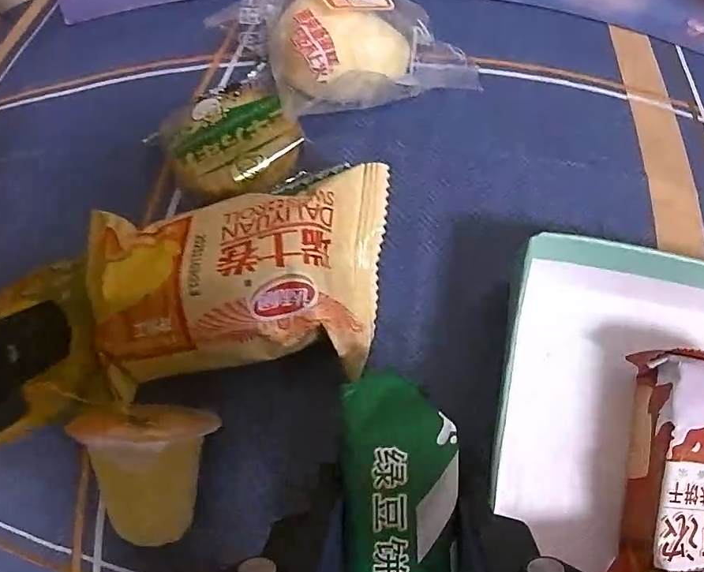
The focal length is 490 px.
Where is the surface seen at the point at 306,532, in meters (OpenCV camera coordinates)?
(-0.010, 0.048, 0.086)

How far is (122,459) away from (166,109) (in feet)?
0.535

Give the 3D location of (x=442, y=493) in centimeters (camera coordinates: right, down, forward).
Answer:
(1.9, 4.5, 9.7)

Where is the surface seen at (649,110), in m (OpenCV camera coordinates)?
(0.141, -0.091, 0.194)

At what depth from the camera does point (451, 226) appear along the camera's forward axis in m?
0.172

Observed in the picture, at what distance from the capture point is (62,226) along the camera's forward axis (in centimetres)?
18.9

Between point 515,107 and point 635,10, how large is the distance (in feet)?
0.392

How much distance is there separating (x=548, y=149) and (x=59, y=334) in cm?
19.0

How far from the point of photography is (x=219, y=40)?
228 mm

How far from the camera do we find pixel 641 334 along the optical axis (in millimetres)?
148

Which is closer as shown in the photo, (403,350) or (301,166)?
(403,350)

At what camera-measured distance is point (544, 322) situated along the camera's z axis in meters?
0.151

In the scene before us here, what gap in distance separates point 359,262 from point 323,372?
0.042 m

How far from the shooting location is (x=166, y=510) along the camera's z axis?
11.8 centimetres

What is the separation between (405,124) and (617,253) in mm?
102

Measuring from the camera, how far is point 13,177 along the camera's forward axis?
0.207 meters

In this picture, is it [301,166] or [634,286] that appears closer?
[634,286]

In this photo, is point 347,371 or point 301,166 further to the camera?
point 301,166

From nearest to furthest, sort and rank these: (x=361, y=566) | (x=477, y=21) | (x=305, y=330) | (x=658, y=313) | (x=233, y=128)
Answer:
(x=361, y=566) → (x=305, y=330) → (x=658, y=313) → (x=233, y=128) → (x=477, y=21)

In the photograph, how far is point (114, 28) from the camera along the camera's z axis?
0.818ft

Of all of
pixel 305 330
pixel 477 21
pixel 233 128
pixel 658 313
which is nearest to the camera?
pixel 305 330

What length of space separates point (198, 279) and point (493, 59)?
17.2cm

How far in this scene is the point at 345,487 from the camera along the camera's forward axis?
0.102m
